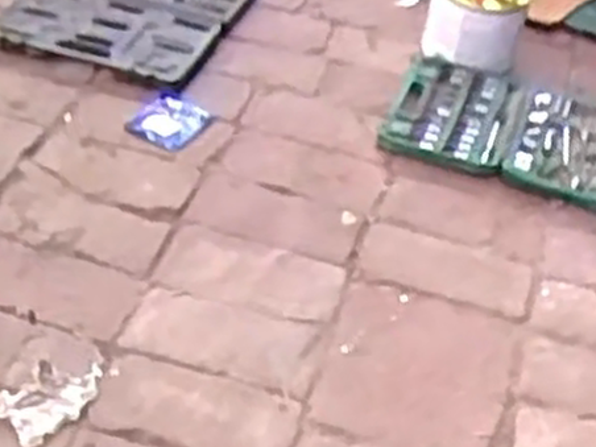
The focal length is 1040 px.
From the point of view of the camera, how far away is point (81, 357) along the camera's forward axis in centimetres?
124.6

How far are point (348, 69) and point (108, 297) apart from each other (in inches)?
24.50

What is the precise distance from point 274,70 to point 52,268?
0.542 m

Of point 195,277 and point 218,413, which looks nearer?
point 218,413

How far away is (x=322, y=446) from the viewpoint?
1172 millimetres

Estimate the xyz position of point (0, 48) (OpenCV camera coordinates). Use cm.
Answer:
(-48.6, -28.6, 174.7)

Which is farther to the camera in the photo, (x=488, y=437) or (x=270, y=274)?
(x=270, y=274)

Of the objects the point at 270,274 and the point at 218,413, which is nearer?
the point at 218,413

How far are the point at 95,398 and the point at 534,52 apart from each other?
0.963m

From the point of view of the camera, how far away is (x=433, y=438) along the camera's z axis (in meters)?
1.195

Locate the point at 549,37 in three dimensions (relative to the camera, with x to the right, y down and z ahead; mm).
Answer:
(438, -324, 1798)

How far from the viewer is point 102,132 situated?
1588 mm

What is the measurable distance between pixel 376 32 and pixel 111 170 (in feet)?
1.862

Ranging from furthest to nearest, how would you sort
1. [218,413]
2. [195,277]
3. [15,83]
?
1. [15,83]
2. [195,277]
3. [218,413]

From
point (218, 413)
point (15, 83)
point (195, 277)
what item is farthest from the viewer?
point (15, 83)

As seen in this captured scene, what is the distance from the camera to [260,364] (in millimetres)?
1255

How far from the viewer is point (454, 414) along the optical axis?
4.001 ft

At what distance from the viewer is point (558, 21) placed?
1.873 meters

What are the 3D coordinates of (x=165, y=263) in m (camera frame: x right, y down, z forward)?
(-0.174, 0.052, 1.375)

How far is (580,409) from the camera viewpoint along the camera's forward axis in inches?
48.83

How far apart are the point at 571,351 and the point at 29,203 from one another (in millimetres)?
759

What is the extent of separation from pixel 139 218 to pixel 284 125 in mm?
294

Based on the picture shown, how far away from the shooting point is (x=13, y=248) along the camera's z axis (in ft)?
4.542
